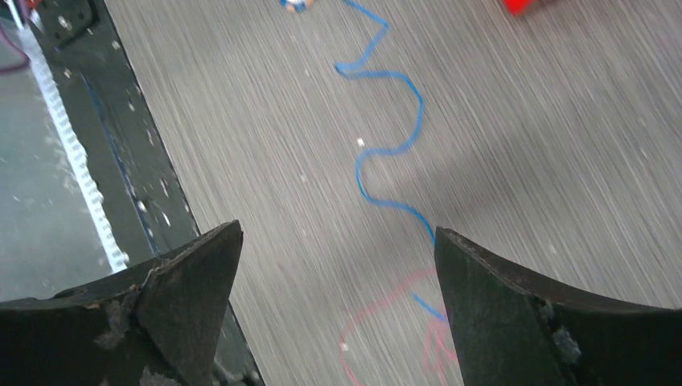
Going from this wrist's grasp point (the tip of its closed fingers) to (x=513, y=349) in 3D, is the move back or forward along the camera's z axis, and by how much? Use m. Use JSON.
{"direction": "back", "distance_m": 0.068}

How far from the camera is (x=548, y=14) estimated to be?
25.6cm

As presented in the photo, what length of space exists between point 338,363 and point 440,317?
106mm

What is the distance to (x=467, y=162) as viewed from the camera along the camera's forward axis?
278 mm

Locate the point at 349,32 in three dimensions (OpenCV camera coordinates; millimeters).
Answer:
(5, -140, 300)

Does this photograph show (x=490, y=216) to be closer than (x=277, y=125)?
Yes

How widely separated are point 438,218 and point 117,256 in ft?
1.154

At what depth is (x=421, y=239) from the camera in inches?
11.52

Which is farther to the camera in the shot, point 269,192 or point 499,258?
point 269,192

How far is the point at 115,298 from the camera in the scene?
0.071 meters

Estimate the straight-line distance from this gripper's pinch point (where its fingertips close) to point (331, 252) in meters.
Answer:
0.171

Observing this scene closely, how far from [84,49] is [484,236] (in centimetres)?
46.1

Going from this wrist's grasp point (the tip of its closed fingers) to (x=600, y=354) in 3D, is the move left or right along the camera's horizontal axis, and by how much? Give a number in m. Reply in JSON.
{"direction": "right", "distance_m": 0.045}

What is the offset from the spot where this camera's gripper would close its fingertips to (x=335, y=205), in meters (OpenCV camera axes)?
(-0.003, -0.007, 0.163)

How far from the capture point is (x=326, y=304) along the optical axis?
1.054ft

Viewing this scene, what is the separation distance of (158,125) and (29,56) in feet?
0.668

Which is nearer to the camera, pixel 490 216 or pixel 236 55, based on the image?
pixel 490 216

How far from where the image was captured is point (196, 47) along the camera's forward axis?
0.345 meters

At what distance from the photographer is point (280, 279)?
33.3cm

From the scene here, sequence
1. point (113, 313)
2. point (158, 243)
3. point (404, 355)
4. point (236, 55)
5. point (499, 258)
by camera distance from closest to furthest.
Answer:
point (113, 313) → point (499, 258) → point (404, 355) → point (236, 55) → point (158, 243)

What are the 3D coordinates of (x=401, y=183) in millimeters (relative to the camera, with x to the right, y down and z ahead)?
(50, -9, 295)

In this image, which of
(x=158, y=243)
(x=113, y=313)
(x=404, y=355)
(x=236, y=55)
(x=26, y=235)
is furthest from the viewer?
(x=26, y=235)

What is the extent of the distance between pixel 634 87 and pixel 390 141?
6.94 inches

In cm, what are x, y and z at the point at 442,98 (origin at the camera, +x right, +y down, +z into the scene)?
(8.1, -7.8, 28.1)

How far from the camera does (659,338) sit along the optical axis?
0.048 m

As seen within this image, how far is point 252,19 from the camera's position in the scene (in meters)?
0.326

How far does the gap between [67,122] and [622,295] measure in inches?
22.32
